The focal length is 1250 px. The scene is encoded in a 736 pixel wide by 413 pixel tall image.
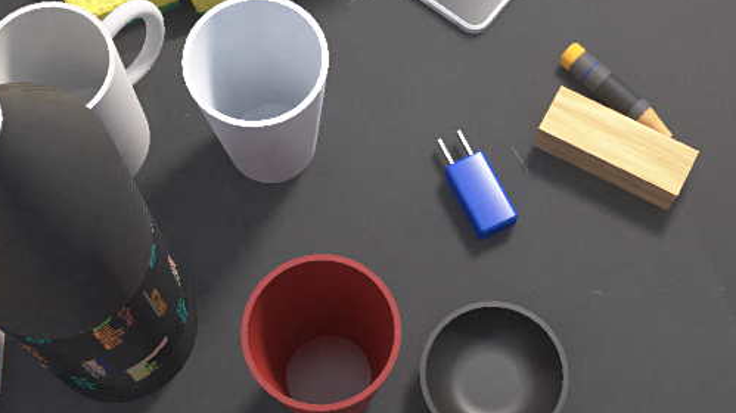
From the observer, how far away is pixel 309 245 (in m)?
0.726

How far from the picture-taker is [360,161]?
743mm

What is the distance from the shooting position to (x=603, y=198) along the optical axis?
0.735 m

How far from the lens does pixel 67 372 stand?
62.2 centimetres

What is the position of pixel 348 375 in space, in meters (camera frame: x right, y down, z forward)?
(-0.011, 0.094, 0.697)

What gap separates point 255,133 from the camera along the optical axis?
640mm

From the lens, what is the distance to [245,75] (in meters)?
0.716

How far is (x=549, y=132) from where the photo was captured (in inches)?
28.37

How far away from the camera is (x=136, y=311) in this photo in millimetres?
574

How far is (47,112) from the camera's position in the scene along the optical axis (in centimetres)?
46.8
